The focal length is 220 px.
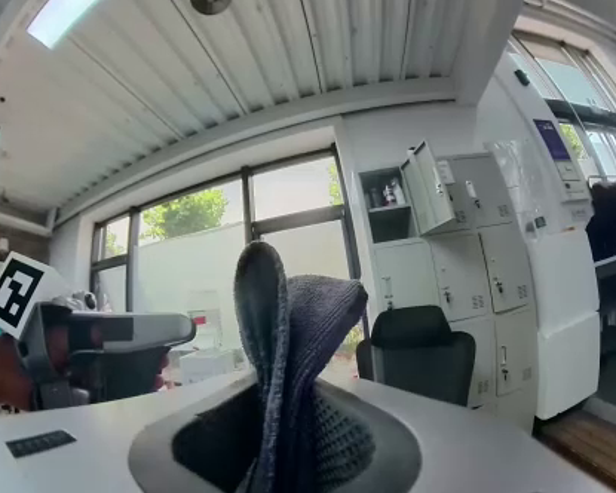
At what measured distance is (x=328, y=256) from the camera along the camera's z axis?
6.870 ft

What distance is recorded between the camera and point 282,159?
232.5cm

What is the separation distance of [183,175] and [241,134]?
32.82 inches

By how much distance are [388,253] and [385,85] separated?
1.717 m

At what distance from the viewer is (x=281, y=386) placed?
3.17 inches

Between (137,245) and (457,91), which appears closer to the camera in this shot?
(457,91)

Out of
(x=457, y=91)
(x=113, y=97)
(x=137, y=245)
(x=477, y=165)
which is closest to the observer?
(x=477, y=165)

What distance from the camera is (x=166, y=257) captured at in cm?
233.9

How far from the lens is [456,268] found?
110.8 cm

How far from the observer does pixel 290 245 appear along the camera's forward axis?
7.094 feet

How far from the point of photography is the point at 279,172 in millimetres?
2356

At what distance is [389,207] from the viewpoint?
51.44 inches

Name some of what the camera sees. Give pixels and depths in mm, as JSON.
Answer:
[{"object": "cloth", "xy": [282, 367], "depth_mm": 84}]

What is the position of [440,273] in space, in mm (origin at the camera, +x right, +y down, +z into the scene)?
(695, 137, 1117)

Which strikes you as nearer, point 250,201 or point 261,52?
point 261,52

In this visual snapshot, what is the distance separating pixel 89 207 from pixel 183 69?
2.523 m

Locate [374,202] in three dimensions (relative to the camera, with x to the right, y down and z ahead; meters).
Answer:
(0.424, -0.277, 1.415)

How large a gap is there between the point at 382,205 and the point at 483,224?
23.64 inches
